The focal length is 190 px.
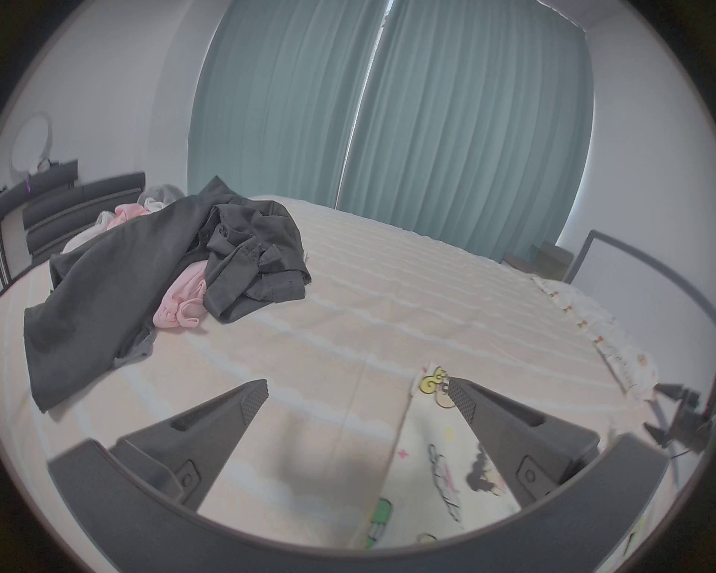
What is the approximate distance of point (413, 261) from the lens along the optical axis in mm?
551

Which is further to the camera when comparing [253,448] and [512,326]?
[512,326]

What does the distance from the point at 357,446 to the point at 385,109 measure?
1486 mm

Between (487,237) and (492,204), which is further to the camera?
(487,237)

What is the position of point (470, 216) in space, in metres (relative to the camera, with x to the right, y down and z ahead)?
(0.761, -0.467, 1.132)

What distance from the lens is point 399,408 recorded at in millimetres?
169

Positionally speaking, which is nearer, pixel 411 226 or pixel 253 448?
pixel 253 448

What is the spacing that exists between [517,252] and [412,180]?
97.3 cm

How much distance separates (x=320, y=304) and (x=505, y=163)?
1447mm

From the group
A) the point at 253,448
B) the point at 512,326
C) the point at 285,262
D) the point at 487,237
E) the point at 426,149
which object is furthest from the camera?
the point at 487,237

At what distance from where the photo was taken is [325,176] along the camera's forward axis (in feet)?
3.956

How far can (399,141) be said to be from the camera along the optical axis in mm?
1015

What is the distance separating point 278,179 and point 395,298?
141.3 cm

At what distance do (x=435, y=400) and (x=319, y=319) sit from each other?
170mm

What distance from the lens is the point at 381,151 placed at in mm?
1068

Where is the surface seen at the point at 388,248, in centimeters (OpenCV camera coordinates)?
(10.3, -12.3, 61.3)

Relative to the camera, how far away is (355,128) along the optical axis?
3.344 feet

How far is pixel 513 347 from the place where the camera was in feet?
0.959

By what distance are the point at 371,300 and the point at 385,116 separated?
4.139 ft

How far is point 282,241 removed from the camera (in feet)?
0.997

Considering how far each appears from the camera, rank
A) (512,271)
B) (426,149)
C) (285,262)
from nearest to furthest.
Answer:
(285,262) < (512,271) < (426,149)

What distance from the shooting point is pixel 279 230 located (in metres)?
0.298

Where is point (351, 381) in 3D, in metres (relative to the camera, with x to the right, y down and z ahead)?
(-0.005, 0.098, 0.187)
